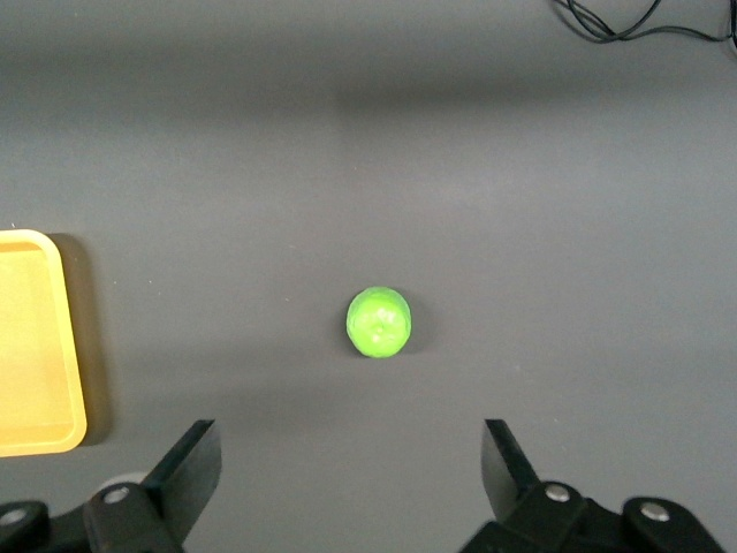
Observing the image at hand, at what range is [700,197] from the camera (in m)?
0.526

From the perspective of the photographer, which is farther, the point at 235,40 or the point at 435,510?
the point at 435,510

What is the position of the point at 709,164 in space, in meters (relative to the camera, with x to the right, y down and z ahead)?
(0.400, -0.135, 0.522)

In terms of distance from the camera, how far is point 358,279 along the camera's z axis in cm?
53.3

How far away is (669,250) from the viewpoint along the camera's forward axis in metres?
0.533

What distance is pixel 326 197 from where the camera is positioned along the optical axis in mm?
522

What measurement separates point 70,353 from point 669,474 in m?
0.753

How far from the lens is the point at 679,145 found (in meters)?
0.519

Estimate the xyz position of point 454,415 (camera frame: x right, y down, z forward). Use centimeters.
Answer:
(10.3, 17.0, 55.3)

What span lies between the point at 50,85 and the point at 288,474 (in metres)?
0.539

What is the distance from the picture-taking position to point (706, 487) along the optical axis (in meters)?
0.567

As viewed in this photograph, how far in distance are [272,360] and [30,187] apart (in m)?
0.348

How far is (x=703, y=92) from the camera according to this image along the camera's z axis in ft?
1.683

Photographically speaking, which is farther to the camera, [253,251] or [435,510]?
[435,510]

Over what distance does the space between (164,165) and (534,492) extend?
530 mm

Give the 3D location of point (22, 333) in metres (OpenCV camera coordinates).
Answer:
(-0.423, 0.067, 0.534)

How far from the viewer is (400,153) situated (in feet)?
1.698

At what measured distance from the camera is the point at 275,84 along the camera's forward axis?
508 mm

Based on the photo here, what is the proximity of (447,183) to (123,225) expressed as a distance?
385mm

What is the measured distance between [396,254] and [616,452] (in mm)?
377

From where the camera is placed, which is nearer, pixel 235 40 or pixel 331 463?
pixel 235 40
